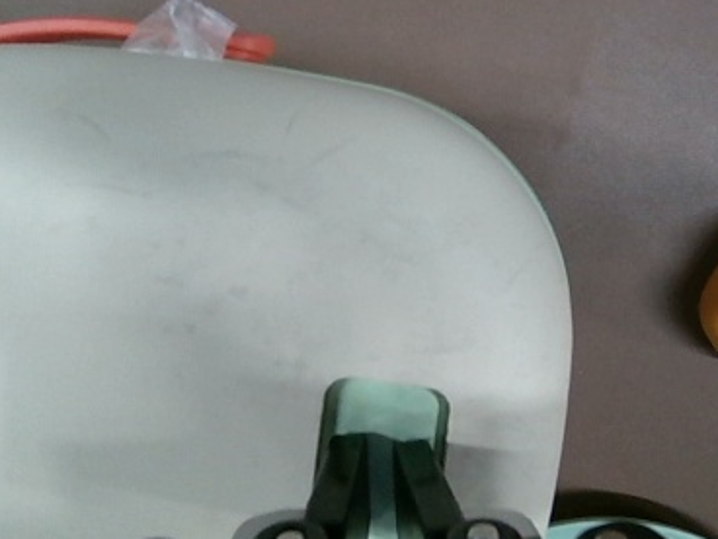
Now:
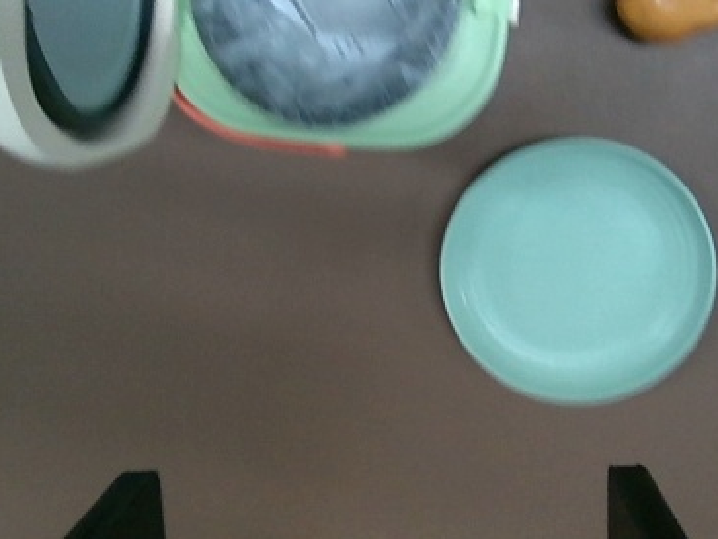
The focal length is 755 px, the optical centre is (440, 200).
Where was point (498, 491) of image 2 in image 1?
out of view
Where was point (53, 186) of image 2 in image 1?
out of view
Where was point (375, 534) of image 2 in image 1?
out of view
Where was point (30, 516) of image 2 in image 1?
out of view
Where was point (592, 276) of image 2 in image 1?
out of view
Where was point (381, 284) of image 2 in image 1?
out of view
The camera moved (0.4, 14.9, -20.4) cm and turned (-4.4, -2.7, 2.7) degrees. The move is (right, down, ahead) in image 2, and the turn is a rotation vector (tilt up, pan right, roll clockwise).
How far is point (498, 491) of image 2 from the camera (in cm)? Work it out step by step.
Same point in image 1: out of view, so can't triangulate
Depth by eye ~ 60.3 cm
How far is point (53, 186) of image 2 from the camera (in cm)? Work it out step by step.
Same point in image 1: out of view, so can't triangulate
Depth by eye ~ 60.2 cm
